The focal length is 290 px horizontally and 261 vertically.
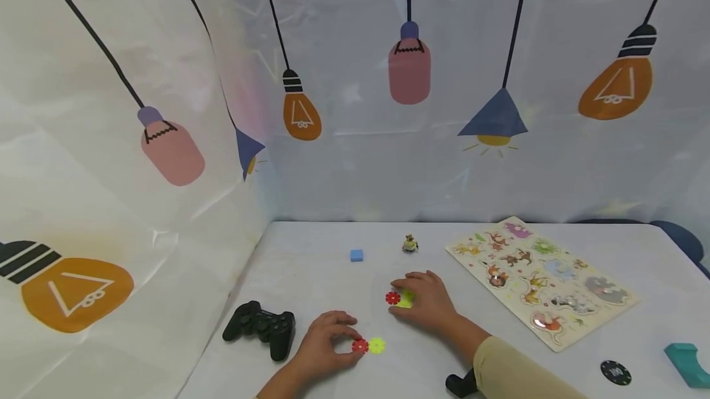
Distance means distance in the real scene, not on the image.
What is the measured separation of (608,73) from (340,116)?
49.1cm

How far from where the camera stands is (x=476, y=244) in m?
0.719

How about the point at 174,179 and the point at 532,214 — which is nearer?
the point at 174,179

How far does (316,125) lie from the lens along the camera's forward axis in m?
0.654

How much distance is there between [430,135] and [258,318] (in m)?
0.562

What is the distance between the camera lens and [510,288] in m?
0.617

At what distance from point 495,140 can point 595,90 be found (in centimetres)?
18.2

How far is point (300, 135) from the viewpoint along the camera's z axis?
68.5cm

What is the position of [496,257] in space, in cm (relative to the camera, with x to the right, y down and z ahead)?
(32.8, 14.9, 68.2)

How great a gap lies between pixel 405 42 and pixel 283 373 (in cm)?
65.9

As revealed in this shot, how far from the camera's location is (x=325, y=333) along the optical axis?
53.8 centimetres

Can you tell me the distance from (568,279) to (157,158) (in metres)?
0.811

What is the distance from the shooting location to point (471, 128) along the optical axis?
2.027 feet

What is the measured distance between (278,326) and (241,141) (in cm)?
44.1

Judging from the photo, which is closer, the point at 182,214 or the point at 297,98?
the point at 182,214

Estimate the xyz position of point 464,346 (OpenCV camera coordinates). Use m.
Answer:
(0.188, 0.282, 0.507)

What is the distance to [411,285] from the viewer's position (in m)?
0.582

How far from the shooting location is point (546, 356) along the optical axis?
1.693 m

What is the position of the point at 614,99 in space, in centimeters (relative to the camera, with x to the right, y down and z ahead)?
(47.7, -20.6, 54.5)

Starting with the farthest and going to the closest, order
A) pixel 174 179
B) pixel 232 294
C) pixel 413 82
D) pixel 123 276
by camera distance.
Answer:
1. pixel 232 294
2. pixel 413 82
3. pixel 174 179
4. pixel 123 276

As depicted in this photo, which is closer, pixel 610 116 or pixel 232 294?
pixel 610 116

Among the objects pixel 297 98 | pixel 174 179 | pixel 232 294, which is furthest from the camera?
pixel 232 294

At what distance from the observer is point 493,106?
1.899 ft
